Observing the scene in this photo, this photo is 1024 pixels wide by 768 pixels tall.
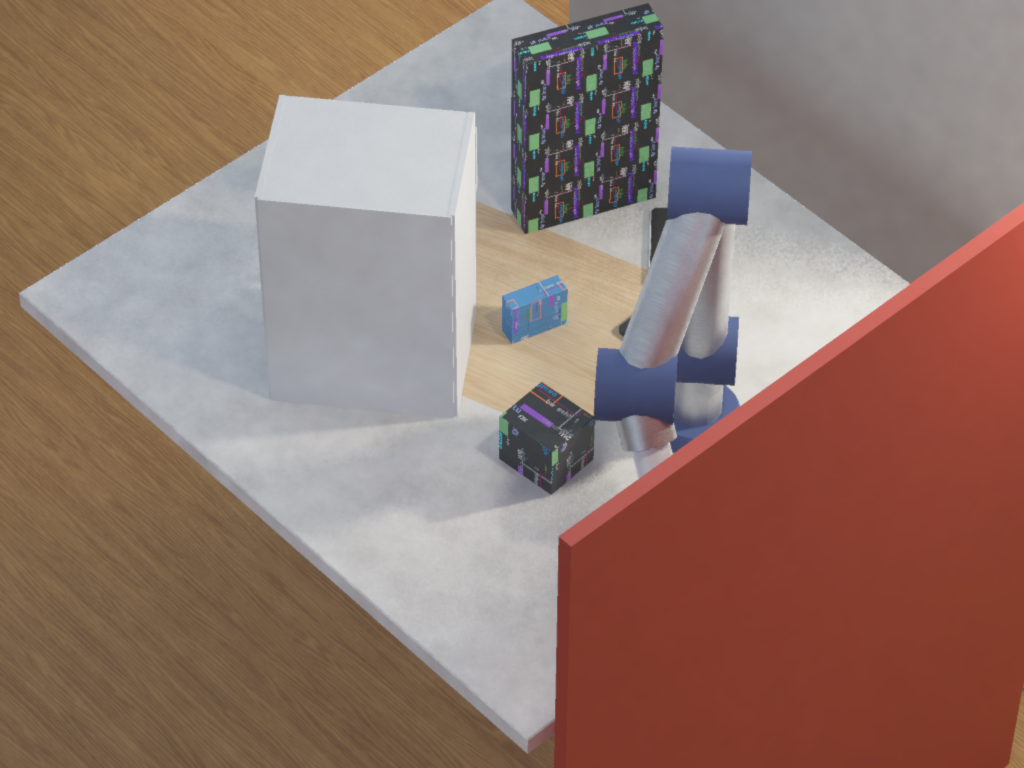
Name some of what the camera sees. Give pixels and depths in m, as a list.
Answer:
- box [546, 438]: 4.461 m

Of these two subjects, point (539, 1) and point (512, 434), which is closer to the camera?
point (512, 434)

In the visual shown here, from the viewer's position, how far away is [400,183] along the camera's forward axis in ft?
14.299

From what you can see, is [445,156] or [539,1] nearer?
[445,156]

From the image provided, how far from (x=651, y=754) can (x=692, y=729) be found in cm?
7.1

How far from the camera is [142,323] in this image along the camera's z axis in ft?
15.423

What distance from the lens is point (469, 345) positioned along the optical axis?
466.3 centimetres

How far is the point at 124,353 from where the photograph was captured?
15.307 feet

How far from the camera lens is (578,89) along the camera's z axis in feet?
15.247

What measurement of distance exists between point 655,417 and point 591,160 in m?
0.626

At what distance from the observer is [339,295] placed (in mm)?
4448

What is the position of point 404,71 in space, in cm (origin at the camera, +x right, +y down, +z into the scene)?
(-15.0, -43.5, 502.1)

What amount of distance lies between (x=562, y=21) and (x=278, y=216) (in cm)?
199.8

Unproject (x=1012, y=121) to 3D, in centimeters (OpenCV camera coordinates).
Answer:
(64.2, -33.7, 462.1)

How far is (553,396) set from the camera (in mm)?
4507

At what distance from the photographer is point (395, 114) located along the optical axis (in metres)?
4.438

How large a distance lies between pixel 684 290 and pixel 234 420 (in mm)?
695
